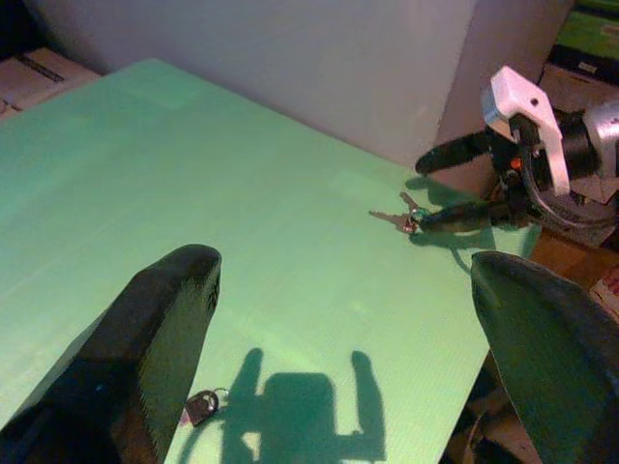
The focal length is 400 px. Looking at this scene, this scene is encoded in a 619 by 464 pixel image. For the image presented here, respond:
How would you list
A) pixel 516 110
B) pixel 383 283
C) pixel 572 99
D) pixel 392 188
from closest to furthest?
pixel 516 110, pixel 383 283, pixel 392 188, pixel 572 99

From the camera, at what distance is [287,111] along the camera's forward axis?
0.499 metres

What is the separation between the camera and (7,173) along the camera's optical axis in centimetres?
40.0

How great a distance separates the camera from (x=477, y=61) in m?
0.360

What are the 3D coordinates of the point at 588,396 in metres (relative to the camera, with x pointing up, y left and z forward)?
(-0.026, -0.043, 0.061)

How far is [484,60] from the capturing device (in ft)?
1.219

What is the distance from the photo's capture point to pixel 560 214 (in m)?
0.249

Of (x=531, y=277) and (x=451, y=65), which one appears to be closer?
(x=531, y=277)

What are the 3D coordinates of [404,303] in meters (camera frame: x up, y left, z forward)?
(-0.058, -0.076, 0.328)

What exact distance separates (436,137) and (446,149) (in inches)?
1.80

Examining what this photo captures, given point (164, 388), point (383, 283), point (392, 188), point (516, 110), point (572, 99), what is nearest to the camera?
point (164, 388)

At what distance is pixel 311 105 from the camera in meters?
0.468

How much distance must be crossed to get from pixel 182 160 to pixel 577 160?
36.4 centimetres

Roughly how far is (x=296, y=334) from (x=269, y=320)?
2.4 centimetres

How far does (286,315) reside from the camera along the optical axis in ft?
1.026

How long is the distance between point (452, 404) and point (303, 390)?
10.6 cm

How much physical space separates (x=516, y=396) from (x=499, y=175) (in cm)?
23.1

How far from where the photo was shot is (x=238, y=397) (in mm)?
268

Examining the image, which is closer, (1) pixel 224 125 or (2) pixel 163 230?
(2) pixel 163 230

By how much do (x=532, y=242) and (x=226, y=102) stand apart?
0.389 meters

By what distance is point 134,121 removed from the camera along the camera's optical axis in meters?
0.471

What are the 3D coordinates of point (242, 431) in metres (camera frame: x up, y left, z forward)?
(-0.128, 0.046, 0.254)
